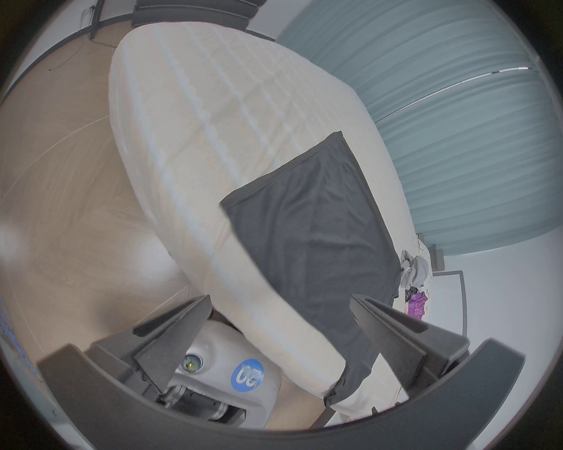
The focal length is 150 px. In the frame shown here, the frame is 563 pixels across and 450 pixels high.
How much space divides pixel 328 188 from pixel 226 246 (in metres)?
0.222

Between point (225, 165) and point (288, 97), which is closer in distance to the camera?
point (225, 165)

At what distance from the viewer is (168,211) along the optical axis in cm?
15.5

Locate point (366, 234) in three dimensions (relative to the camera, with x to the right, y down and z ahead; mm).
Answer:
(226, 26, 367)

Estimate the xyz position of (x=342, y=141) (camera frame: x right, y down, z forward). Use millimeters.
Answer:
(180, -244, 391)

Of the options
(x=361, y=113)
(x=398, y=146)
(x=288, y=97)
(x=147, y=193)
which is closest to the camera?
(x=147, y=193)

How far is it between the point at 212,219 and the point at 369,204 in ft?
1.428

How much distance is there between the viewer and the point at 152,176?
0.479 ft

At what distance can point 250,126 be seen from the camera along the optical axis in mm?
213

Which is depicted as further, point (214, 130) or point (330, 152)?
point (330, 152)

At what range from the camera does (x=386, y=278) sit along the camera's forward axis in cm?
42.3

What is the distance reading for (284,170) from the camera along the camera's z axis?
0.235m

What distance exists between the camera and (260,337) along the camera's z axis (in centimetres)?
18.8

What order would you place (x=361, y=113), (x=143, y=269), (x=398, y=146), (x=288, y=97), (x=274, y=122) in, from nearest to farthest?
(x=274, y=122) → (x=288, y=97) → (x=143, y=269) → (x=361, y=113) → (x=398, y=146)

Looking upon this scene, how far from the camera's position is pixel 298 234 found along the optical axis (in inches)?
8.92

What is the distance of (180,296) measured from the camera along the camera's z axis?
1.470 ft

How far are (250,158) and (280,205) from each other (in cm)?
7.9

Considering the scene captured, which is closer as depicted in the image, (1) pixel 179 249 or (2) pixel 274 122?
(1) pixel 179 249

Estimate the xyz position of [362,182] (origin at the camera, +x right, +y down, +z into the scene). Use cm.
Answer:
(24.5, -12.6, 41.4)

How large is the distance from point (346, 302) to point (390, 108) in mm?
1658

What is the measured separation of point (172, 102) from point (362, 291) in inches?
19.86

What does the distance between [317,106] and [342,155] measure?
17.2cm

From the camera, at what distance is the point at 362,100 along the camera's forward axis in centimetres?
108.8
